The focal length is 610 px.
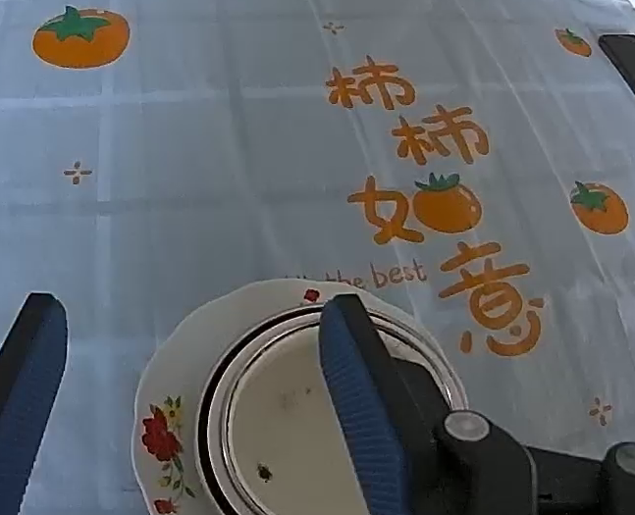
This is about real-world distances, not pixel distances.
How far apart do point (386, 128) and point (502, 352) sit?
0.20 metres

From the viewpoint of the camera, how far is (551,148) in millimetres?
503

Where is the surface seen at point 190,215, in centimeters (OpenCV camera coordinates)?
(-8.7, -2.8, 40.7)

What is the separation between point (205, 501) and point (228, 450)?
61 millimetres

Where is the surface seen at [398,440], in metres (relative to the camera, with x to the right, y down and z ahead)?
(0.014, 0.029, 0.092)

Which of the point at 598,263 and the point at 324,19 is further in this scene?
the point at 324,19

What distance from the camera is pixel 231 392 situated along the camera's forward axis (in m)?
0.26

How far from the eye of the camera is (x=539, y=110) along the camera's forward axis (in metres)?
0.53

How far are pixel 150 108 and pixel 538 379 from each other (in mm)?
352

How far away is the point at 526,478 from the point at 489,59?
0.54 metres

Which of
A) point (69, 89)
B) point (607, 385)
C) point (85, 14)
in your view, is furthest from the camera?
point (85, 14)

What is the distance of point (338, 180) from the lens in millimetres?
443

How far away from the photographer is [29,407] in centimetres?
9.5

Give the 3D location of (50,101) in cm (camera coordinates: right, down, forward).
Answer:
(-21.1, -12.2, 43.5)

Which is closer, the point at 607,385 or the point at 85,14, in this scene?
the point at 607,385

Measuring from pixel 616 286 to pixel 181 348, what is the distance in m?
0.33

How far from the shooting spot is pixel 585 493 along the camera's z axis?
3.39 inches

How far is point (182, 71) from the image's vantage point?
1.561ft

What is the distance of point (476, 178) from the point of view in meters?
0.47

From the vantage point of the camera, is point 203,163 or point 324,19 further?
point 324,19

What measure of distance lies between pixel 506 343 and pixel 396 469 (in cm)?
33.0

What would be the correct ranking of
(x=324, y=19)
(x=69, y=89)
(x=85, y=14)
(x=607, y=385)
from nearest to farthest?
(x=607, y=385)
(x=69, y=89)
(x=85, y=14)
(x=324, y=19)

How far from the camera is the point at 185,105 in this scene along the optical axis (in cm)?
45.8
